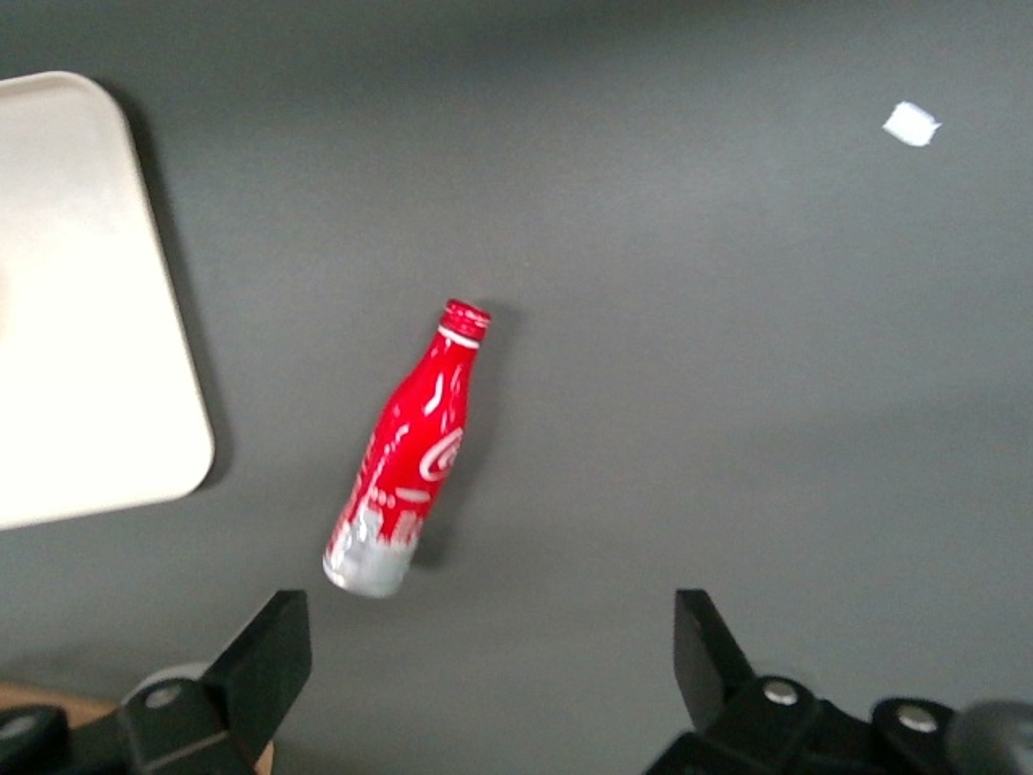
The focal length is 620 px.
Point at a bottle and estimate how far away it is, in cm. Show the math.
Position in the image: (414, 443)
Edge pixels: (350, 589), (475, 307)
Size in the image = √((475 − 350)² + (589 − 307)²) = 308 px
Actual size ≈ 18.9 cm
Distance = focal length × actual size / size in the image = 620 × 18.9 / 308 = 38.0 cm
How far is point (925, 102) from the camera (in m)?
0.381
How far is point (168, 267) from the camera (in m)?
0.391
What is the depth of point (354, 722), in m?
0.442
